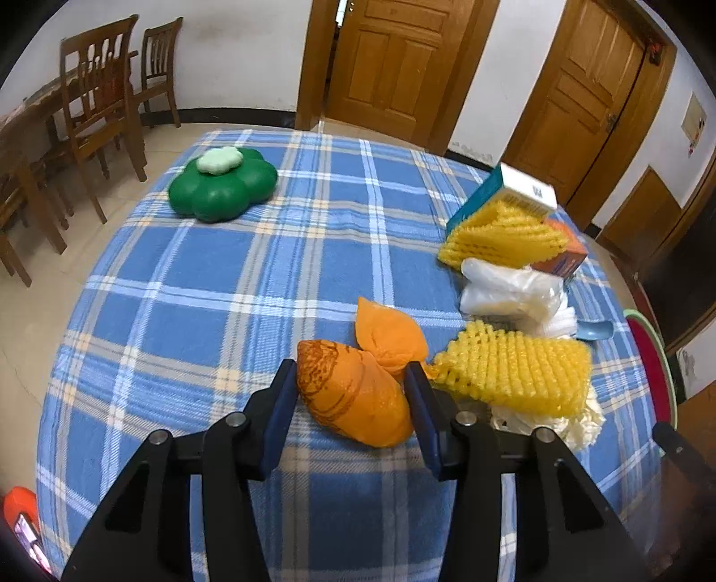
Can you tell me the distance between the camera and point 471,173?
0.33 metres

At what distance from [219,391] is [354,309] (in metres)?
0.09

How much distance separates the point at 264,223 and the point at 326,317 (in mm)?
93

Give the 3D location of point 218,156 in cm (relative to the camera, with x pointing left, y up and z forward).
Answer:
(11.0, 11.3, 18.2)

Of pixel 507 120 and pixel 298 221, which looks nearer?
pixel 298 221

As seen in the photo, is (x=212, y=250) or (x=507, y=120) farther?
(x=507, y=120)

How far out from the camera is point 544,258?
176mm

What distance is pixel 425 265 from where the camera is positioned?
0.655ft

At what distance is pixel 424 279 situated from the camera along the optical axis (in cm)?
19.1

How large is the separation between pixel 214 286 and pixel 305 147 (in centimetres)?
21.1

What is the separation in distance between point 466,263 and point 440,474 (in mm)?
143

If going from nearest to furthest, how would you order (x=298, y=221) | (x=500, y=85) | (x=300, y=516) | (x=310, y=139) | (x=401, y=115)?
(x=300, y=516)
(x=298, y=221)
(x=310, y=139)
(x=500, y=85)
(x=401, y=115)

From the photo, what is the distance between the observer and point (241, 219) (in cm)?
19.4

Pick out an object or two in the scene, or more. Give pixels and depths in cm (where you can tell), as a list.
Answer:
- blue plaid desk [215, 286]: 15.8 cm
- yellow foam net [515, 369]
- orange wrapper [353, 396]: 10.1 cm

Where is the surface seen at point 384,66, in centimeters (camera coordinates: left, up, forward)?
(-19.4, 150.6, 133.8)

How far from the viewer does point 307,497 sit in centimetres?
10.2

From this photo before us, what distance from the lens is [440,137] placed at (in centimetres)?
144.5

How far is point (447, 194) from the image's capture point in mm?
272
